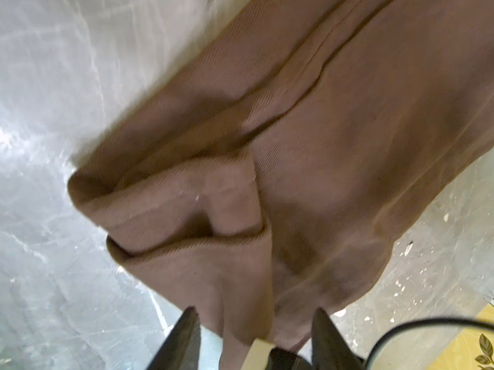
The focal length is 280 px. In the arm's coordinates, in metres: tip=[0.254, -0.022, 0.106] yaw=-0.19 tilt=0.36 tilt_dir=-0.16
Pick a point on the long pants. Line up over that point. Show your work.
Long pants: at (388, 117)
Where the gripper would land: (203, 201)
Offset right in the picture ≈ 0.134 m
Offset up in the picture ≈ 0.029 m
Picture right, in the arm's axes = (cos(yaw), sin(yaw)) = (cos(-0.19), sin(-0.19)) = (0.982, -0.189)
Picture up, in the arm's axes = (-sin(yaw), cos(yaw)) = (0.189, 0.982)
Move = offset right * picture right + offset up * picture up = 0.134 * (0.982, -0.189) + 0.029 * (0.189, 0.982) = (0.137, 0.003) m
Target = tip + move = (0.254, -0.022) + (0.137, 0.003) = (0.391, -0.019) m
Length of the move = sqrt(0.137^2 + 0.003^2) = 0.137 m
Lined up before the move (within 0.02 m)? 0.137 >= 0.02, so no
